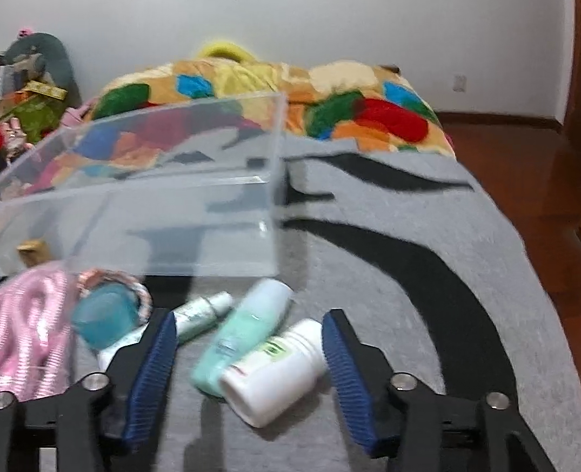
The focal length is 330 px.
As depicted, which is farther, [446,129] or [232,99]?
[446,129]

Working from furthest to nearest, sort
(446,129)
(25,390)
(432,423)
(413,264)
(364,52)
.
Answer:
(446,129)
(364,52)
(413,264)
(25,390)
(432,423)

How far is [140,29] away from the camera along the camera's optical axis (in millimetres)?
1364

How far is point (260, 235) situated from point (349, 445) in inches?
4.62

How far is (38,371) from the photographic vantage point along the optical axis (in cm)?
13.0

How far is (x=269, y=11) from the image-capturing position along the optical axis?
137.3 cm

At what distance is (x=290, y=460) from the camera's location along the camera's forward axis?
0.376 feet

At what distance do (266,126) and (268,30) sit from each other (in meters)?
1.476

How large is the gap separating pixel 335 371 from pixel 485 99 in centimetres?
215.2

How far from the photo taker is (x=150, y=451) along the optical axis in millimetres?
116

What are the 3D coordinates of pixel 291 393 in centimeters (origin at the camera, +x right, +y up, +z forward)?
(0.2, -6.3, 12.4)

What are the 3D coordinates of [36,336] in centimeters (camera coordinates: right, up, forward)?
(-14.3, -5.9, 14.4)

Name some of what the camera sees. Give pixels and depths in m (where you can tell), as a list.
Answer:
- wooden floor (539,179)
- bag (20,336): 0.139 m
- clear plastic box (144,200)
- white bottle (272,371): 0.122 m
- small tube (201,309): 0.169 m
- mint green bottle (242,336): 0.153 m

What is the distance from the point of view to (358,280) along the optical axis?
193 mm

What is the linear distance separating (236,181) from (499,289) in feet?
0.549

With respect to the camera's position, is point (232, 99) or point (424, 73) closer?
point (232, 99)

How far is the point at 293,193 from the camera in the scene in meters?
0.275

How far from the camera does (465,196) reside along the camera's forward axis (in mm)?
246
